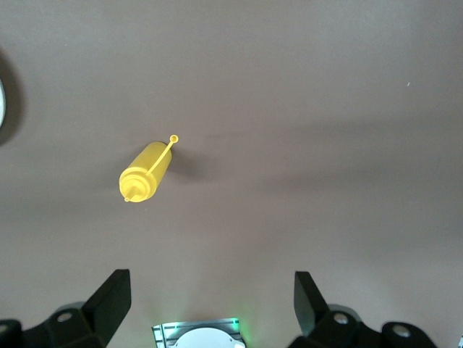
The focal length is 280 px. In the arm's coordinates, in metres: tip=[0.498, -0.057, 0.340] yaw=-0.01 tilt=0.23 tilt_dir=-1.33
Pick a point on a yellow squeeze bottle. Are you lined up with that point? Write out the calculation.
Yellow squeeze bottle: pixel (139, 181)
Spot straight below the gripper: (213, 144)
Error right in the picture: about -0.093 m
Error up in the picture: about -0.011 m
Picture right, in the arm's axes = (cos(yaw), sin(yaw)) = (cos(-0.01), sin(-0.01)) = (1.000, -0.010)
Picture up, in the arm's axes = (-sin(yaw), cos(yaw)) = (0.010, 1.000)
Move = error right * picture right + error up * picture up = -0.093 * (1.000, -0.010) + (-0.011) * (0.010, 1.000) = (-0.093, -0.010) m
New position = tip + move = (0.498, -0.057) + (-0.093, -0.010) = (0.405, -0.067) m
Length of the move = sqrt((-0.093)^2 + (-0.010)^2) = 0.094 m
Lined up (within 0.02 m)? 0.094 >= 0.02, so no
